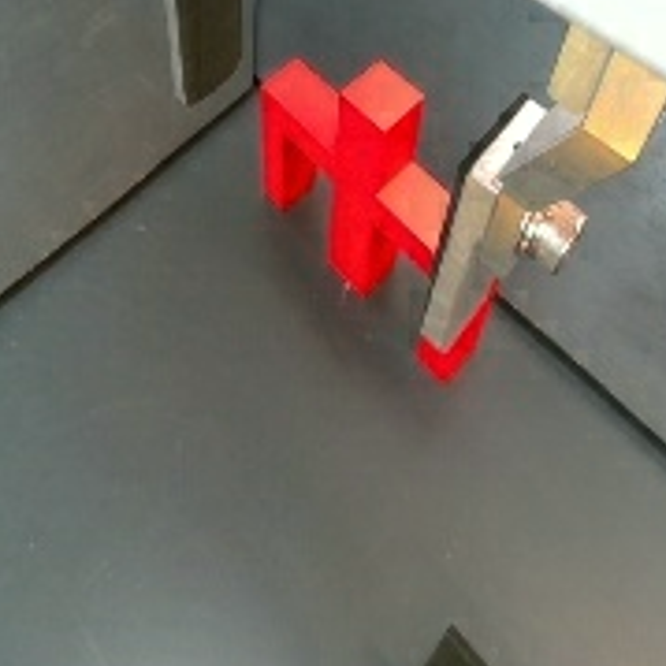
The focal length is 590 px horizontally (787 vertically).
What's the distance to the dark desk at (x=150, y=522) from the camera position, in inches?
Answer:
approximately 11.4 in
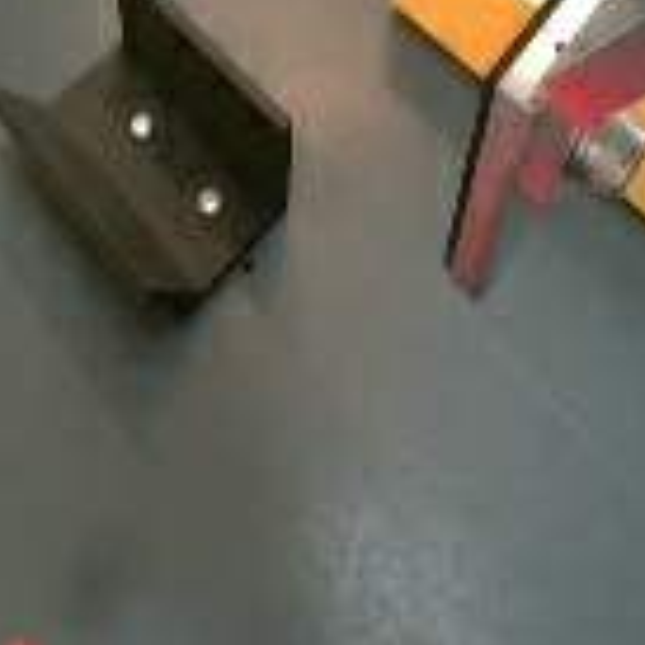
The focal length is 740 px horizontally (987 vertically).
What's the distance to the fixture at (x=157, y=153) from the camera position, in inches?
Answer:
approximately 14.1 in
